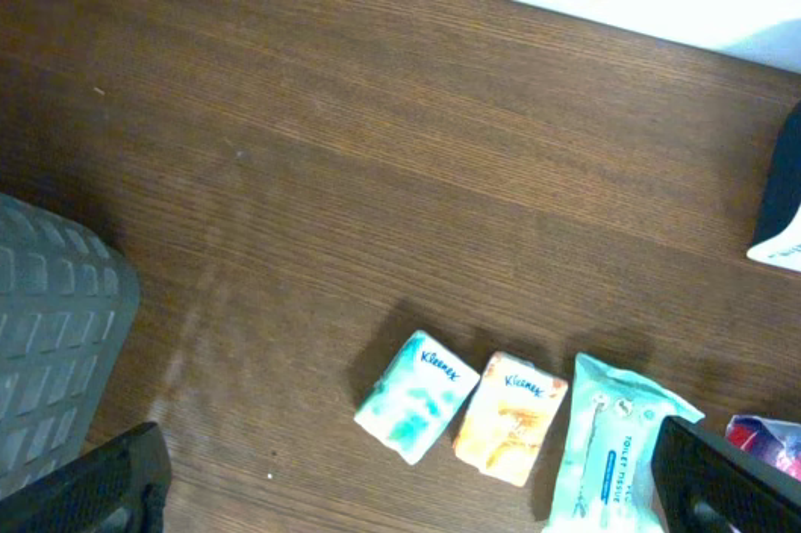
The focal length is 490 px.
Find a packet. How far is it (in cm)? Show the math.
Pixel: (429, 380)
Edge pixels: (382, 443), (450, 352)
Size in pixels = √((450 − 382)² + (443 − 352)²) = 114 px
Actual size ≈ 7.6 cm
Distance = focal length × actual size ÷ size in pixels = 490 × 7.6 ÷ 114 = 32.7 cm
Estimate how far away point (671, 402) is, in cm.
30.9
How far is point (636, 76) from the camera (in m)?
0.365
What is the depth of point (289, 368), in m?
0.363
